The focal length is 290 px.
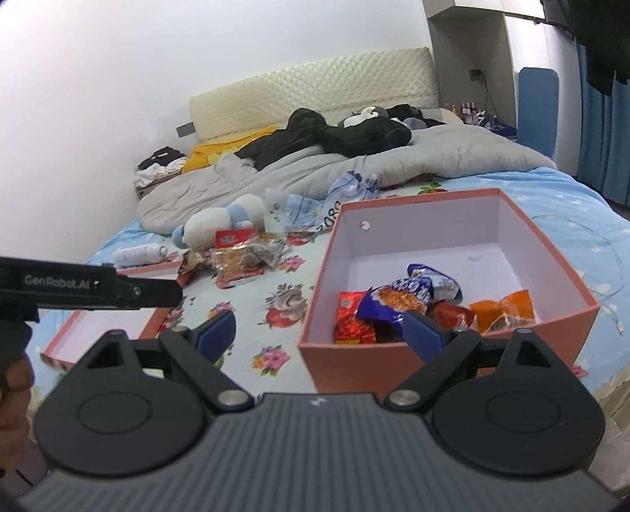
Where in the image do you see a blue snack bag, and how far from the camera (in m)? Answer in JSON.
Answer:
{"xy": [409, 293], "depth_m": 0.385}

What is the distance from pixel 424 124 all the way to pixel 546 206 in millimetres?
897

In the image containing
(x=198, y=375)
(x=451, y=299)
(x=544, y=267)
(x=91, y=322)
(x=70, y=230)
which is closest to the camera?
(x=198, y=375)

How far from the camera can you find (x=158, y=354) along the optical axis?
0.258 feet

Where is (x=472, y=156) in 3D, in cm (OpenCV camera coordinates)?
(47.3, -27.2, 78.4)

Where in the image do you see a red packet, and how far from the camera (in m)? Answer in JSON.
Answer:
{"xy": [352, 319], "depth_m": 0.391}

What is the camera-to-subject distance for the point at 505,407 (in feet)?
0.150

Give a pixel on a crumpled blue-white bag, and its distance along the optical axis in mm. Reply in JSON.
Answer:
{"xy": [330, 197], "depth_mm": 684}

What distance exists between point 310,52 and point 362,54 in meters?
0.381

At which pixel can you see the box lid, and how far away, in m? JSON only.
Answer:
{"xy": [153, 319], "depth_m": 0.487}

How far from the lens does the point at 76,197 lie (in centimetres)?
128.0

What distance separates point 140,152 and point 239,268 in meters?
1.958

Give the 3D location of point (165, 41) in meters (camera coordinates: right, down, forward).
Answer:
(-1.232, -1.625, 1.678)

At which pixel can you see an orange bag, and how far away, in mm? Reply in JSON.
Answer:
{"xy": [504, 305], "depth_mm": 310}

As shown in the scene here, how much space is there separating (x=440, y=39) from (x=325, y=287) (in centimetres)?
215.2

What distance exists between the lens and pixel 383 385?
9.92 inches

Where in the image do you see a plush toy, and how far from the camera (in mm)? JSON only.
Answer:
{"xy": [220, 220], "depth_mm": 683}

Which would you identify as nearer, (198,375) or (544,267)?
(198,375)

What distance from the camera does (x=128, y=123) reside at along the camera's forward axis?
1748mm

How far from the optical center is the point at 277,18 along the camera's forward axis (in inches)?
64.79

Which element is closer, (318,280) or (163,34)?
(318,280)

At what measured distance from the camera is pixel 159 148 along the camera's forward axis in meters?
2.124

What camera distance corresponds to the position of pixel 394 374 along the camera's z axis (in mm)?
241
